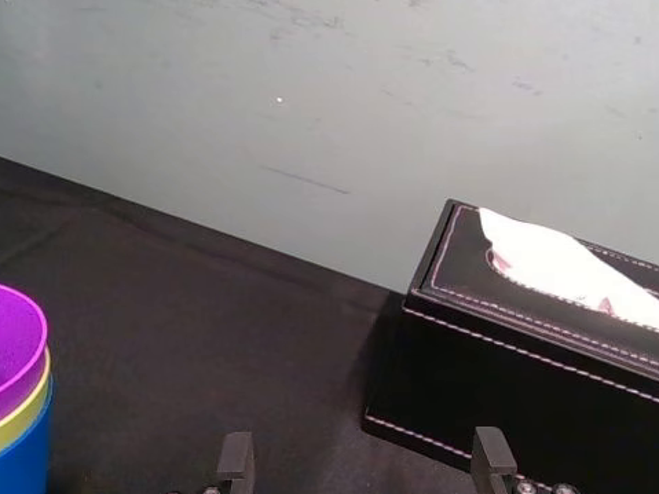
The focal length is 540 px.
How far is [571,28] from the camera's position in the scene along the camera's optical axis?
20.72 inches

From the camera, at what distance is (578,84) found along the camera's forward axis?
54.4 cm

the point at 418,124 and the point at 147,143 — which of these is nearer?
the point at 418,124

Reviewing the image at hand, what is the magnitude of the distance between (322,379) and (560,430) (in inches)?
5.30

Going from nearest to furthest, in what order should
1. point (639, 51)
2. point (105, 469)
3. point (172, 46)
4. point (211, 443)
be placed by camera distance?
1. point (105, 469)
2. point (211, 443)
3. point (639, 51)
4. point (172, 46)

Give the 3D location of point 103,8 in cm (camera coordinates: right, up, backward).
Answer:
(-27.9, 29.4, -68.4)

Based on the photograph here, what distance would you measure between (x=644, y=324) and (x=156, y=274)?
0.988ft

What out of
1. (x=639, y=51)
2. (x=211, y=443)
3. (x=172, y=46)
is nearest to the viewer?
(x=211, y=443)

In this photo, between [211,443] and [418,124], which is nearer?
[211,443]

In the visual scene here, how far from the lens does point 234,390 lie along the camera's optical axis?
0.986 feet

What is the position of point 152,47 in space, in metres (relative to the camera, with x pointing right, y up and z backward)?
(-0.220, 0.247, -0.684)

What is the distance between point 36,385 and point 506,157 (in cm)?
53.6

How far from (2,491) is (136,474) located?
91mm

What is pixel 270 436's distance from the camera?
0.906 ft

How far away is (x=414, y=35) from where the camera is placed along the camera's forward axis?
0.577 meters

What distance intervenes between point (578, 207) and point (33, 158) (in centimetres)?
76.2

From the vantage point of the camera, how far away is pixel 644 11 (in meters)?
0.503

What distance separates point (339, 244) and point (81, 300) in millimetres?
409

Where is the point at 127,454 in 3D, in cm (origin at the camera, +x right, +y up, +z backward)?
(-9.6, -9.9, -25.1)

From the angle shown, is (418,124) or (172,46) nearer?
(418,124)

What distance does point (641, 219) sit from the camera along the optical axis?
1.887 ft

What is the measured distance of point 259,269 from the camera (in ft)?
1.344

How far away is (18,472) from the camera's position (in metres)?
0.161
